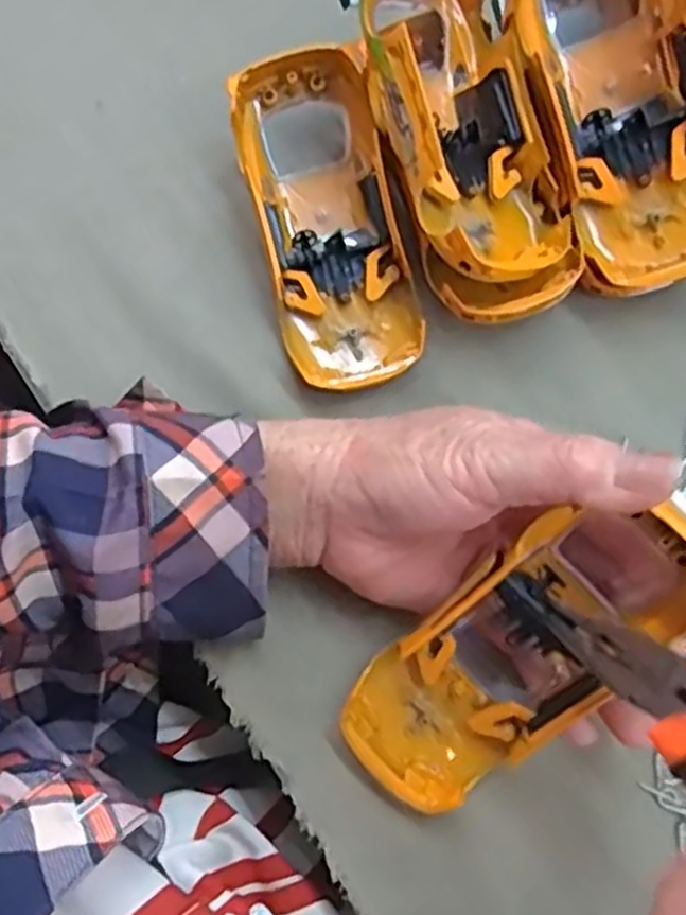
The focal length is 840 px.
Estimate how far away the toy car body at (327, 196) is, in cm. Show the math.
Endpoints: (285, 53), (368, 387)
Actual span ≈ 13.6 cm
Span in the image = √((368 - 285)² + (387 - 53)²) = 344 px
Depth = focal length · actual span / span in the image = 840 · 13.6 / 344 = 33.2 cm
